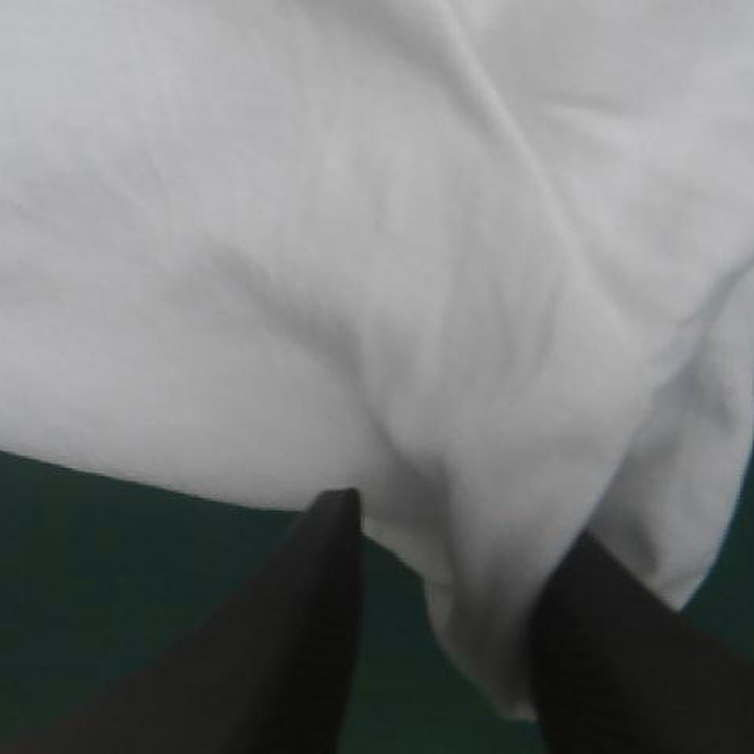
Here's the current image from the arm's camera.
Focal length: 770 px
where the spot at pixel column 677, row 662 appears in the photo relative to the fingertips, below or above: below
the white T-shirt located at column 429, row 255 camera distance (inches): 4.9
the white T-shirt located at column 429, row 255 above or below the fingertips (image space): above
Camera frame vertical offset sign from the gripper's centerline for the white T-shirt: up
